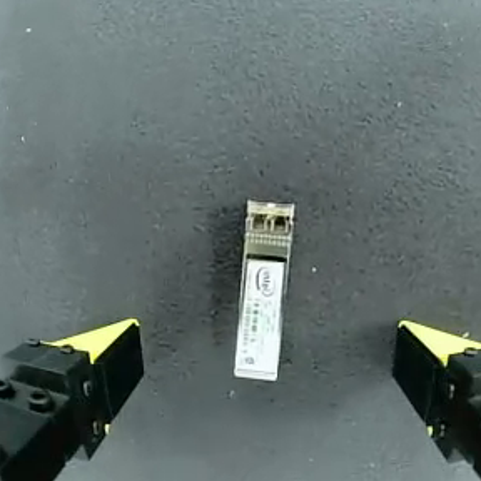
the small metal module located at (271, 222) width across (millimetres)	13
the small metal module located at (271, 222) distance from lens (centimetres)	10.4
